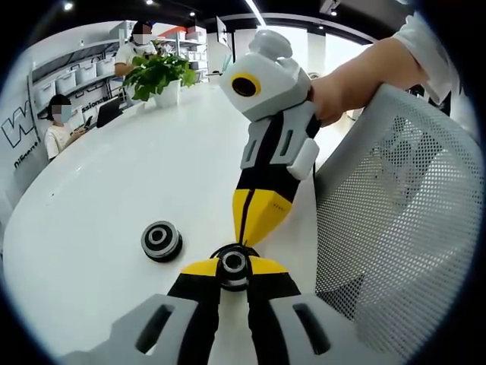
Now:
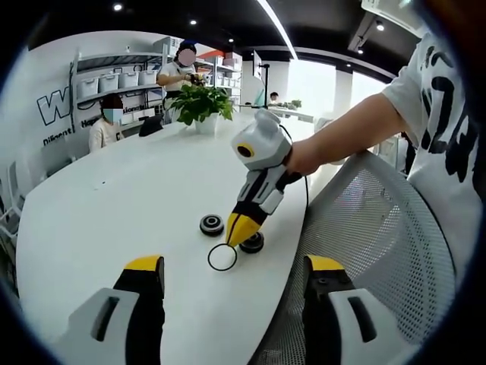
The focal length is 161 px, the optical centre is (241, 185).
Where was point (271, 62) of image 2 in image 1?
[237, 30]
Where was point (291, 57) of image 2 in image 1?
[259, 23]
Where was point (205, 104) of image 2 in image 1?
[161, 72]
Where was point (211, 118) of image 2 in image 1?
[170, 87]
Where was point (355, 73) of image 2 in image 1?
[328, 35]
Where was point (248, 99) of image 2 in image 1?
[216, 68]
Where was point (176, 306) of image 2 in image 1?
out of view
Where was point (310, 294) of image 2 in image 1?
on the gripper
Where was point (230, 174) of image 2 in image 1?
[192, 146]
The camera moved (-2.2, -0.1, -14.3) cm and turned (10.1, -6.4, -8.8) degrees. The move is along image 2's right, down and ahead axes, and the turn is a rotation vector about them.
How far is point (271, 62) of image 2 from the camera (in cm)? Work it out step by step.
In image 1: (237, 30)
Lens distortion: too large to triangulate
Depth ≈ 410.9 cm
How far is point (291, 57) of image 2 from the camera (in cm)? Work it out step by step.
In image 1: (259, 23)
Lens distortion: too large to triangulate
Depth ≈ 376.4 cm
